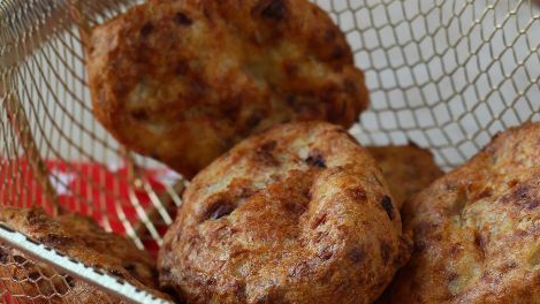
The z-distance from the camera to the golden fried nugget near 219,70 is 34.1 centimeters.
